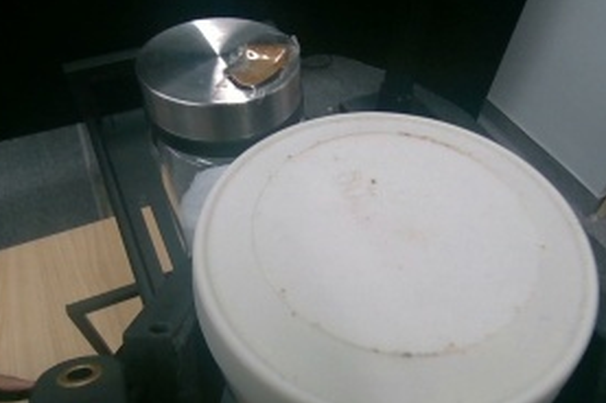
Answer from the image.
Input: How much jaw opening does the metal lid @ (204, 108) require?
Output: 56 mm.
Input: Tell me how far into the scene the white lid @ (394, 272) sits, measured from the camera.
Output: 66 mm.
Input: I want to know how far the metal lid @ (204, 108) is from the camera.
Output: 164 mm.
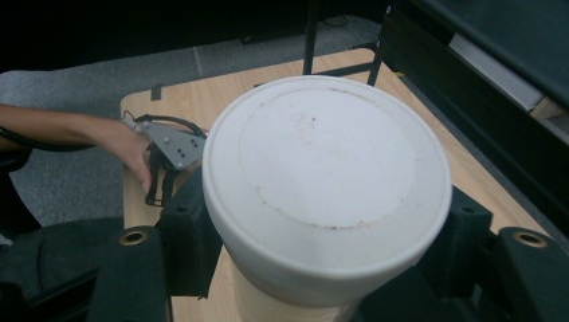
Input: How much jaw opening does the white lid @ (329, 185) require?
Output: 56 mm.
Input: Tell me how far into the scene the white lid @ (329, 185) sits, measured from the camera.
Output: 64 mm.
